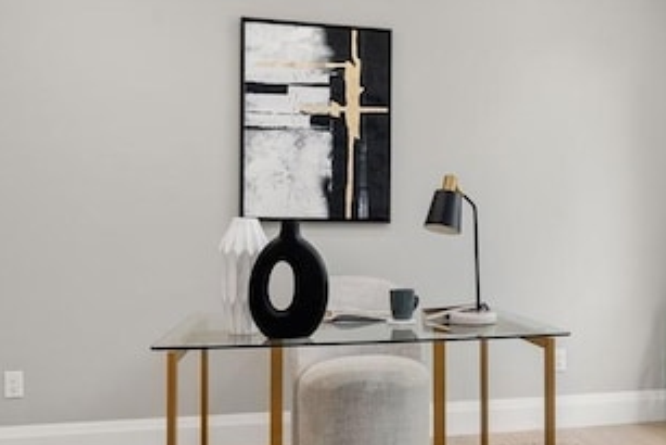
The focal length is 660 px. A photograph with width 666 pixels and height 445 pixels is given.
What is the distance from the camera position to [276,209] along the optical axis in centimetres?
312

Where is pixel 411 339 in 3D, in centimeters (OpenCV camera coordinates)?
(23, 34, 189)

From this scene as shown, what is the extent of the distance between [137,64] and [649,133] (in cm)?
254

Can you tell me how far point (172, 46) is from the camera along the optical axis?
10.4 feet

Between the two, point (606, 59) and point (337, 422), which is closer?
point (337, 422)

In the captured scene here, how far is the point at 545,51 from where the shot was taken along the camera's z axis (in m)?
3.30

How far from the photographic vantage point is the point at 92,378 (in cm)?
308

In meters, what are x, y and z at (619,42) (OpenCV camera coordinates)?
(1.50, -0.94, 3.33)

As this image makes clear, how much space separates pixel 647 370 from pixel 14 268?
10.1 ft

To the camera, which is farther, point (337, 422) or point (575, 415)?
point (575, 415)

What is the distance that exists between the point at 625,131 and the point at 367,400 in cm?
206

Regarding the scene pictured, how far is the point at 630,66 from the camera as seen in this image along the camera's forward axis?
3338 millimetres

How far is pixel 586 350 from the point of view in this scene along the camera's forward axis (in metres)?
3.27

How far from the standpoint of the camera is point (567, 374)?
325 centimetres

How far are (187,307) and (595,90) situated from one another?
2286 millimetres

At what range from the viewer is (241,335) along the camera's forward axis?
1.93 meters

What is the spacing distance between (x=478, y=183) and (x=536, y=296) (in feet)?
2.12

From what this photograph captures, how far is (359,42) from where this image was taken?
3.18 metres

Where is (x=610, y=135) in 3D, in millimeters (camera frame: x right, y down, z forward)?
(1455, -454, 3314)

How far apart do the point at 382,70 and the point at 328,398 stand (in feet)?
5.25
